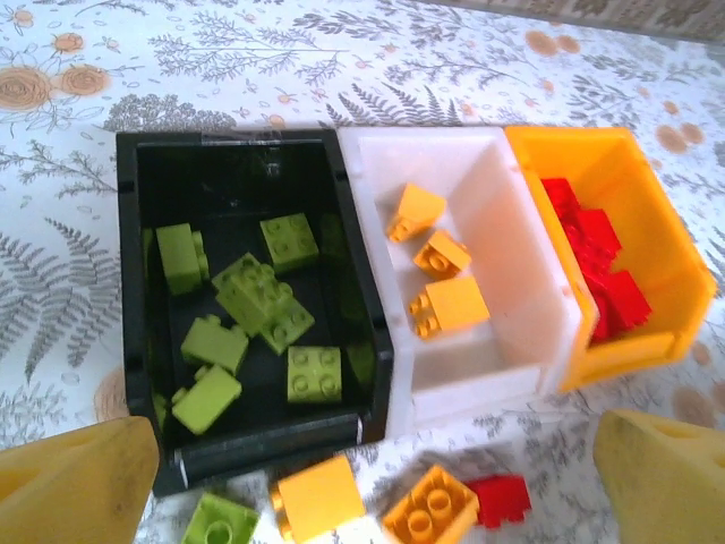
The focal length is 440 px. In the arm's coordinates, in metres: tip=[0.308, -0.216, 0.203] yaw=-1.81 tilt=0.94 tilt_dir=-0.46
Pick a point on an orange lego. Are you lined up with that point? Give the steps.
Orange lego: pixel (438, 510)
Going straight down, the gripper lands at: (288, 467)
Gap right in the image ~ 0.085 m
Gap up in the image ~ -0.023 m
Image right, in the arm's axes = (cos(yaw), sin(yaw)) = (cos(-1.81), sin(-1.81)) = (-0.237, -0.972)
Image up, in the arm's axes = (-sin(yaw), cos(yaw)) = (0.972, -0.237)
Move = gap right * image right + gap up * image up = 0.085 * (-0.237, -0.972) + (-0.023) * (0.972, -0.237) = (-0.043, -0.077) m
Target = tip + move = (0.308, -0.216) + (-0.043, -0.077) = (0.265, -0.293) m
Length of the move = sqrt((-0.043)**2 + (-0.077)**2) = 0.088 m
Lined up (within 0.02 m)? 0.088 >= 0.02, so no
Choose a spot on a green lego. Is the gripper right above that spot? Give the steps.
Green lego: pixel (313, 367)
Going straight down, the gripper lands at: (288, 467)
Gap right in the image ~ 0.012 m
Gap up in the image ~ 0.054 m
Image right, in the arm's axes = (cos(yaw), sin(yaw)) = (cos(-1.81), sin(-1.81)) = (-0.237, -0.972)
Image up, in the arm's axes = (-sin(yaw), cos(yaw)) = (0.972, -0.237)
Move = gap right * image right + gap up * image up = 0.012 * (-0.237, -0.972) + 0.054 * (0.972, -0.237) = (0.050, -0.024) m
Target = tip + move = (0.308, -0.216) + (0.050, -0.024) = (0.358, -0.240) m
Length of the move = sqrt(0.050**2 + (-0.024)**2) = 0.055 m
Lined up (within 0.02 m)? 0.055 >= 0.02, so no
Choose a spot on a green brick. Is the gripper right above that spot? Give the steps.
Green brick: pixel (212, 345)
Going straight down, the gripper lands at: (288, 467)
Gap right in the image ~ -0.046 m
Gap up in the image ~ 0.061 m
Image right, in the arm's axes = (cos(yaw), sin(yaw)) = (cos(-1.81), sin(-1.81)) = (-0.237, -0.972)
Image up, in the arm's axes = (-sin(yaw), cos(yaw)) = (0.972, -0.237)
Move = gap right * image right + gap up * image up = -0.046 * (-0.237, -0.972) + 0.061 * (0.972, -0.237) = (0.070, 0.030) m
Target = tip + move = (0.308, -0.216) + (0.070, 0.030) = (0.378, -0.186) m
Length of the move = sqrt(0.070**2 + 0.030**2) = 0.076 m
Lined up (within 0.02 m)? 0.076 >= 0.02, so no
